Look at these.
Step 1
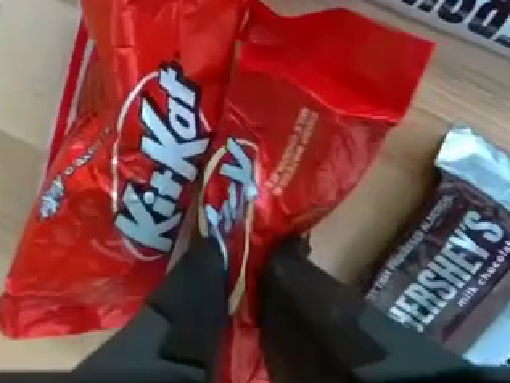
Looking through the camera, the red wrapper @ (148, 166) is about 9.9 cm away.
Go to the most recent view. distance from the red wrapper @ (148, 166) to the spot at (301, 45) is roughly 3.6 cm
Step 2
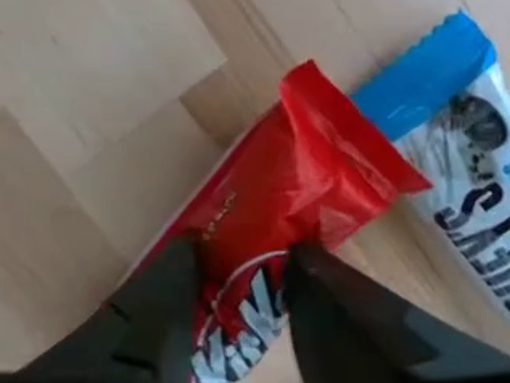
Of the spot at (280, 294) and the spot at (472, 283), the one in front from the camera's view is the spot at (280, 294).
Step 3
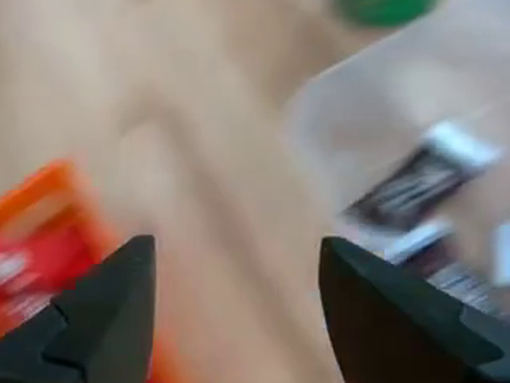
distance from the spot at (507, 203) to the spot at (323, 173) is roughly 8.4 cm
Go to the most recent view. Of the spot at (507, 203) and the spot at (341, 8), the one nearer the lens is the spot at (507, 203).
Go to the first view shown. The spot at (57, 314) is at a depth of 10.8 cm.
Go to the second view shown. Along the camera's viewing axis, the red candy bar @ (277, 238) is 10.0 cm out.
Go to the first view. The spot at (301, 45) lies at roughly 9.6 cm from the camera.
